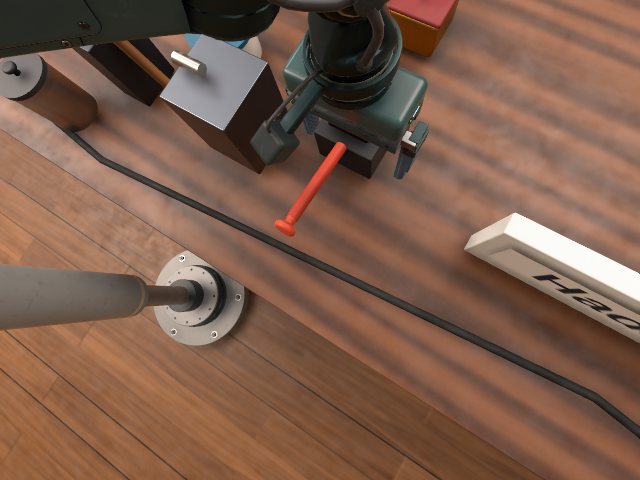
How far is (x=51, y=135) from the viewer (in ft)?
1.871

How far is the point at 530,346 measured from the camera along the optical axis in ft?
1.378

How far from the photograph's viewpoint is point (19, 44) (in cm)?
14.0

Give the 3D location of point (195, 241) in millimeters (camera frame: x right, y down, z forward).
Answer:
(-196, 2, 503)

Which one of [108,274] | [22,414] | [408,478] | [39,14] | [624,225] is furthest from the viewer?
[22,414]

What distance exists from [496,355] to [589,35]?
0.493m

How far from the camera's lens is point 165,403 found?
124.4cm

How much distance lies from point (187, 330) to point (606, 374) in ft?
3.995

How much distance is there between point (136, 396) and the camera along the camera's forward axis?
1263 mm

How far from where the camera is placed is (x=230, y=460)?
3.872ft

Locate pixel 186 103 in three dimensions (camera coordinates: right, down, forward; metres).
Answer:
(-0.160, -0.163, 0.383)

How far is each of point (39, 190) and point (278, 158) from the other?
178.1cm

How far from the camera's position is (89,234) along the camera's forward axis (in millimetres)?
1408

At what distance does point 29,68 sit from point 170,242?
37.20 inches

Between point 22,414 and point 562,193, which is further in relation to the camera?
point 22,414

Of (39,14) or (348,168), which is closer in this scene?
(39,14)

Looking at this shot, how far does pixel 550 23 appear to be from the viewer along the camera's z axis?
1.607 feet

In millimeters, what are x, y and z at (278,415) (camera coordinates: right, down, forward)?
(-154, 650, 1185)

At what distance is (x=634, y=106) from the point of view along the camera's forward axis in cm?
45.4

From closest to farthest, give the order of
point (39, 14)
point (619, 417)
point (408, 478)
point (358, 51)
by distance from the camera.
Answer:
point (39, 14) < point (358, 51) < point (619, 417) < point (408, 478)

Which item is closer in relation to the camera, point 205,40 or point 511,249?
point 511,249

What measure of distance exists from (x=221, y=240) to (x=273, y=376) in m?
0.880

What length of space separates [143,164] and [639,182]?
29.15 inches
